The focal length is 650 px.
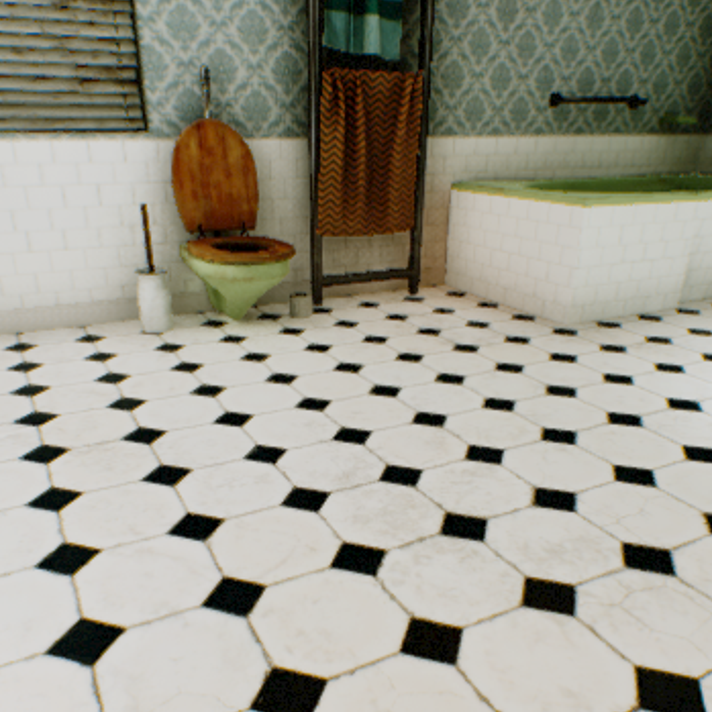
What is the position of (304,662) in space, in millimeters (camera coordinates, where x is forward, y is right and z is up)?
(1578, -131, -788)

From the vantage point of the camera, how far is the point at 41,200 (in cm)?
422

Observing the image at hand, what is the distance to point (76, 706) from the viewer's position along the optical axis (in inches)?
56.1

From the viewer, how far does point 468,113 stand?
554 centimetres

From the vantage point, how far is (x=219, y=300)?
4711 mm

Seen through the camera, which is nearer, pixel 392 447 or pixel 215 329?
pixel 392 447

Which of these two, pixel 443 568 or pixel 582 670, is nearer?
pixel 582 670

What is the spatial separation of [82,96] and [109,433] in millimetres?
2428

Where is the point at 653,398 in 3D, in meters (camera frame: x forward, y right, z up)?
(3.36, 1.51, -0.24)

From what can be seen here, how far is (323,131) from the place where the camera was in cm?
474

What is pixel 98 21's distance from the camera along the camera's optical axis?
4.17 metres

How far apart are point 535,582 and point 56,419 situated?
2.27 m

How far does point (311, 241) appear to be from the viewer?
498cm

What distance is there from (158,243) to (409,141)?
1.98 m

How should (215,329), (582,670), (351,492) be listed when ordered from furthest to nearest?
(215,329)
(351,492)
(582,670)

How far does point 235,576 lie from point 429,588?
23.1 inches

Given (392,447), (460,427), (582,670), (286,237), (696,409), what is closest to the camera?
(582,670)

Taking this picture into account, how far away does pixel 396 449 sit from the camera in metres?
2.76

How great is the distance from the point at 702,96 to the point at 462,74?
112 inches

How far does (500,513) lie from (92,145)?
3496 mm

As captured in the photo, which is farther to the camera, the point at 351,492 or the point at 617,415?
the point at 617,415

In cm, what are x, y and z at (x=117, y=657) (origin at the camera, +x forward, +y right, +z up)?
(158, -62, -78)

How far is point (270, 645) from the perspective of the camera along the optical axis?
1.63 meters
